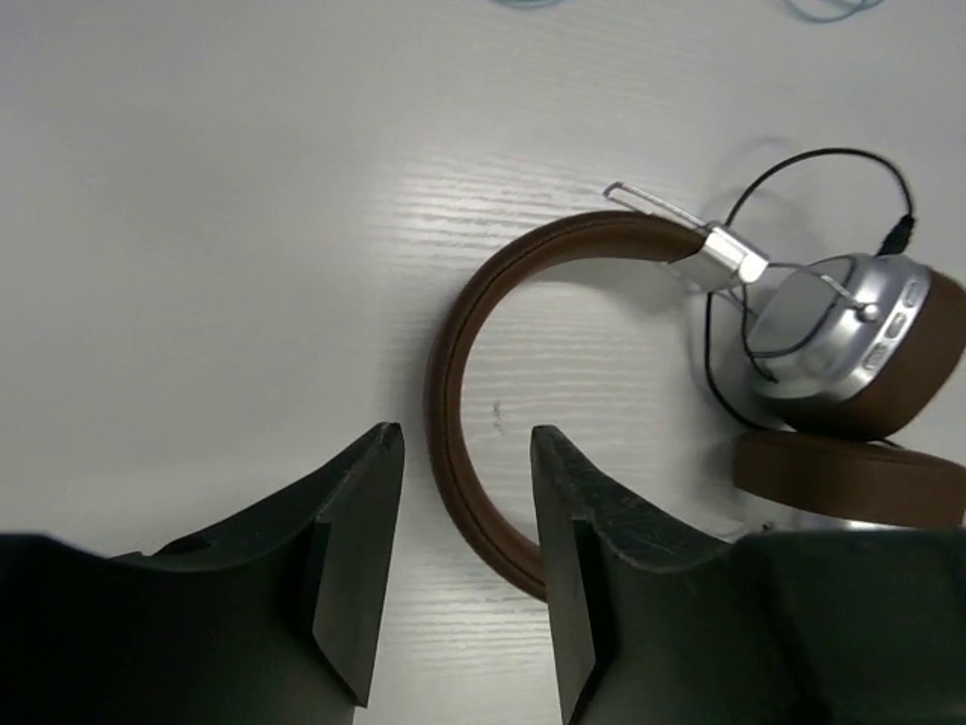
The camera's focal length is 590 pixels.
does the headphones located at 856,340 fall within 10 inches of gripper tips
Yes
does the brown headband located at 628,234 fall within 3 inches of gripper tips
No
